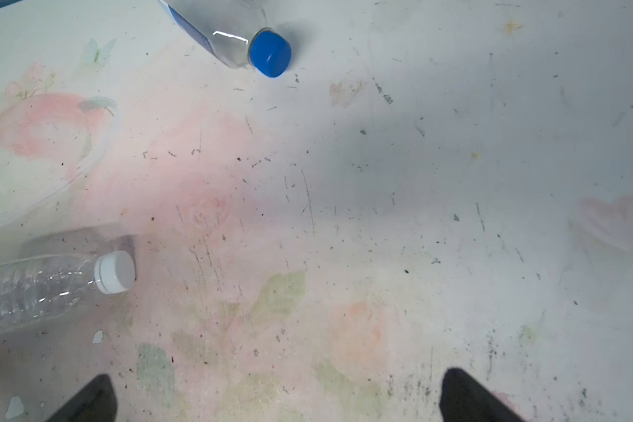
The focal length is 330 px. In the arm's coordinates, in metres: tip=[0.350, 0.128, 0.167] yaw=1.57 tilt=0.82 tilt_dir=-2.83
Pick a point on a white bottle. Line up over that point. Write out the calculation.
White bottle: pixel (209, 4)
Going straight down, the gripper lands at: (339, 342)
Offset right in the image ≈ -0.084 m
Offset up in the image ≈ 0.251 m
Image right, in the arm's axes = (cos(yaw), sin(yaw)) = (cos(1.57), sin(1.57)) = (0.001, 1.000)
Image up, in the arm's axes = (-sin(yaw), cos(yaw)) = (-1.000, 0.001)
Move = offset right · image right + offset up · image up = -0.084 · (0.001, 1.000) + 0.251 · (-1.000, 0.001) = (-0.251, -0.084) m
New position = tip + move = (0.350, 0.128) + (-0.251, -0.084) = (0.099, 0.044) m
Length of the move = √((-0.251)² + (-0.084)²) = 0.265 m
Lined up before moving (within 0.02 m)? 0.265 ≥ 0.02, so no
